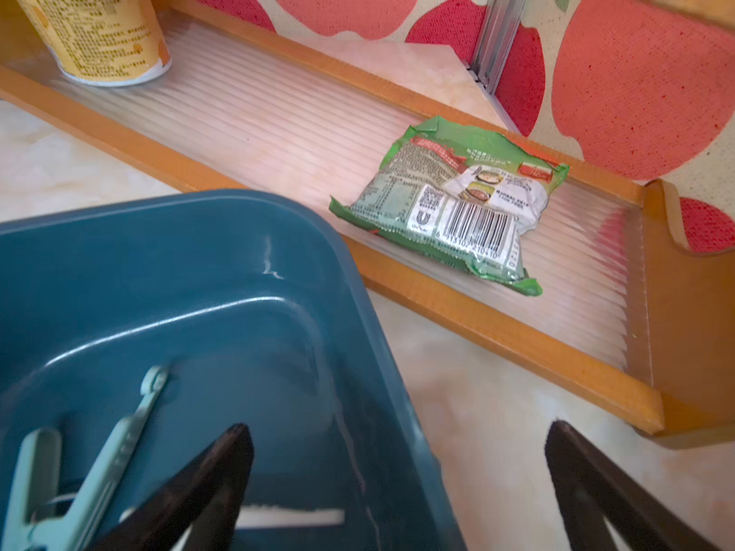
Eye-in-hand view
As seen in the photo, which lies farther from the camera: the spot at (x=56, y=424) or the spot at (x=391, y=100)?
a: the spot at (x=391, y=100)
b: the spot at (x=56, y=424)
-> a
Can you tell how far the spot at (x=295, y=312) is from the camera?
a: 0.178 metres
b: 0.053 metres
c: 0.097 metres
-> a
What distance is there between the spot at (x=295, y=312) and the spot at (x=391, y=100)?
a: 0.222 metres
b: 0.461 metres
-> a
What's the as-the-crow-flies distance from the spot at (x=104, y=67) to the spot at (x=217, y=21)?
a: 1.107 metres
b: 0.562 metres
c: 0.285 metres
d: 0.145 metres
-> d
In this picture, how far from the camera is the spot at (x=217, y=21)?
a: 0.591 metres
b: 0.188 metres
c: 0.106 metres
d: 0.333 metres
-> d
